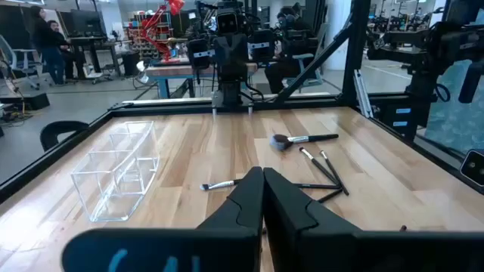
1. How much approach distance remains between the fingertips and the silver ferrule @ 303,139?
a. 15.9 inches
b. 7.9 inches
a
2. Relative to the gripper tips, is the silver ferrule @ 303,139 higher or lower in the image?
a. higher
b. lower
a
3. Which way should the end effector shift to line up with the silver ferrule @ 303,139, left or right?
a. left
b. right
b
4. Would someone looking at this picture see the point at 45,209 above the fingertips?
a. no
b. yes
a
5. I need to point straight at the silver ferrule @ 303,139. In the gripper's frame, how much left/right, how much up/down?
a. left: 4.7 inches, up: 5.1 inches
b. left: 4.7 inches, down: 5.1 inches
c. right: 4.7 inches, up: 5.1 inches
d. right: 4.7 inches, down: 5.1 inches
d
